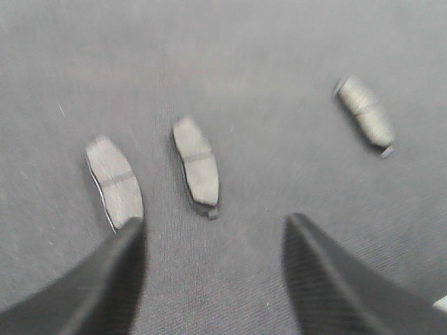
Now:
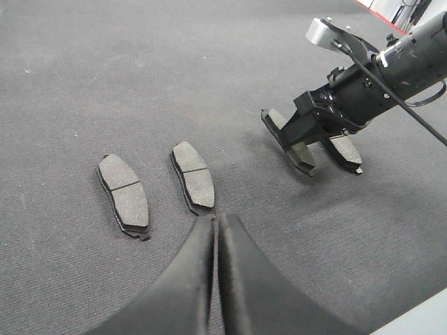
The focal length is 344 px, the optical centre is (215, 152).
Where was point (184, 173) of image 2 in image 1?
[185, 161]
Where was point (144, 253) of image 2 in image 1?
hidden
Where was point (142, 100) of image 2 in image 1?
[139, 62]
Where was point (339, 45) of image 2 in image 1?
moved
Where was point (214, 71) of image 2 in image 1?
[225, 21]
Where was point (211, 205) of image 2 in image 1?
[215, 202]
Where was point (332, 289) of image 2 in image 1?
hidden
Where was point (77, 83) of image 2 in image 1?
[63, 40]
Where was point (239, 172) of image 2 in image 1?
[249, 156]
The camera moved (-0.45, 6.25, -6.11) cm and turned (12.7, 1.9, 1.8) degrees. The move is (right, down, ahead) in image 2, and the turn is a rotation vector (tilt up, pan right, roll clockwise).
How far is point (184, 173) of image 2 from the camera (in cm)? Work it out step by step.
Same point in image 1: (185, 161)
Lens distortion: small
With the camera's turn undone = (185, 161) rotated by (-12.7, -1.9, -1.8) degrees = (174, 240)
Disparity in y = 240 − 173 = 67 px
Pixels from centre = 240 − 152 = 88 px
Depth = (focal length × move down − pixels from centre × move ahead) / disparity = (344 × 6.25 − 88 × (-6.11)) / 67 = (2150 − (-537.68)) / 67 = 2687.68 / 67 = 40.1 cm
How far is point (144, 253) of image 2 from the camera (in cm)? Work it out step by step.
Same point in image 1: hidden, so can't triangulate
Estimated depth ≈ 33.5 cm
